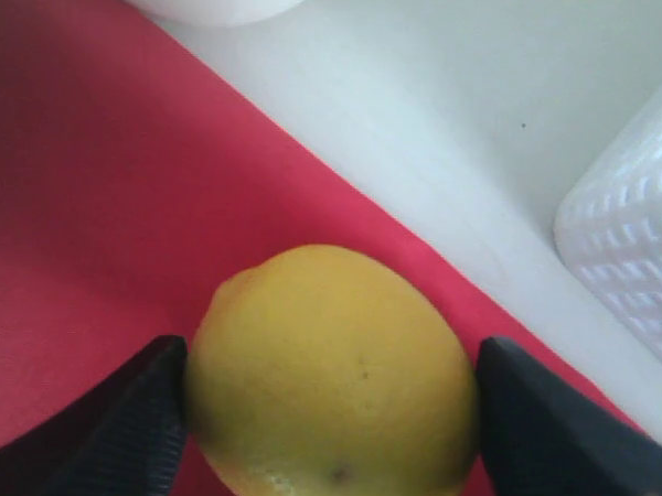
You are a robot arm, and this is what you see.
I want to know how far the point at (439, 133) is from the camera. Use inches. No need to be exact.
~6 in.

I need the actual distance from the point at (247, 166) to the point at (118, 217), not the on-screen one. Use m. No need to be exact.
~0.04 m.

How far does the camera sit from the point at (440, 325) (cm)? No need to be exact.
~12 cm.

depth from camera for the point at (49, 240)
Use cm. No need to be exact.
~14 cm.

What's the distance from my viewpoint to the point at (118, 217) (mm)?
~146 mm.

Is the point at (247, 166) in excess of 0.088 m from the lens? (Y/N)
Y.

